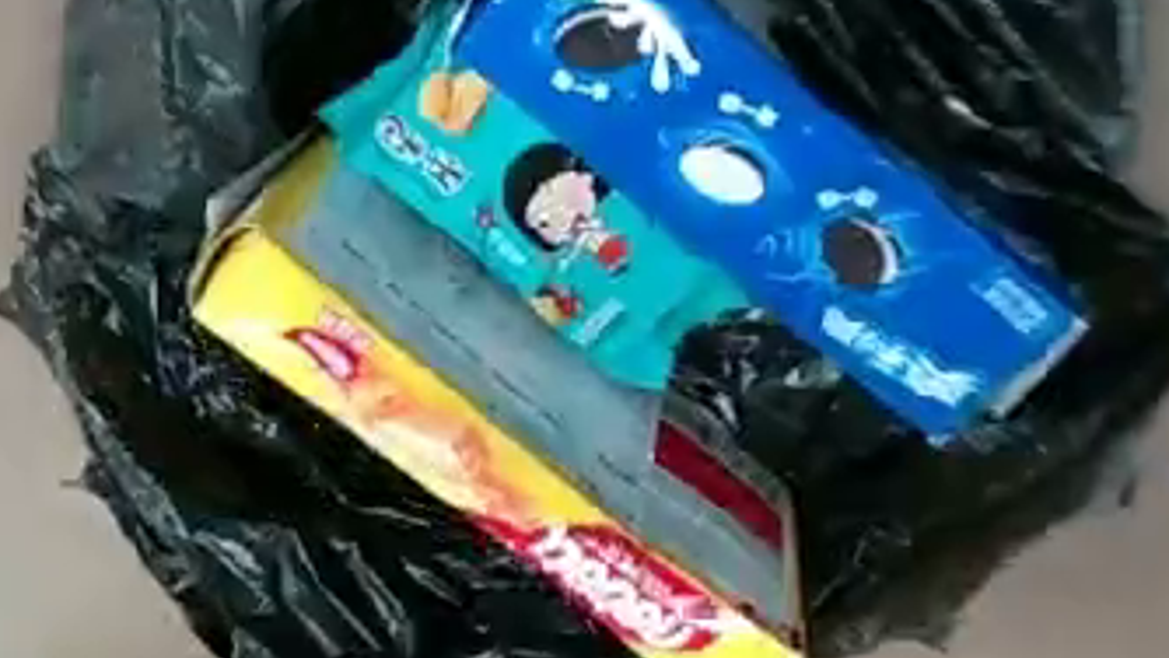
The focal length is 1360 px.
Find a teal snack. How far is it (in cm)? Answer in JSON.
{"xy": [425, 124], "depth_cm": 37.6}
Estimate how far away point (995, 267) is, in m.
0.35
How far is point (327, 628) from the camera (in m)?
0.47
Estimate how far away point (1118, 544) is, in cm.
47.4
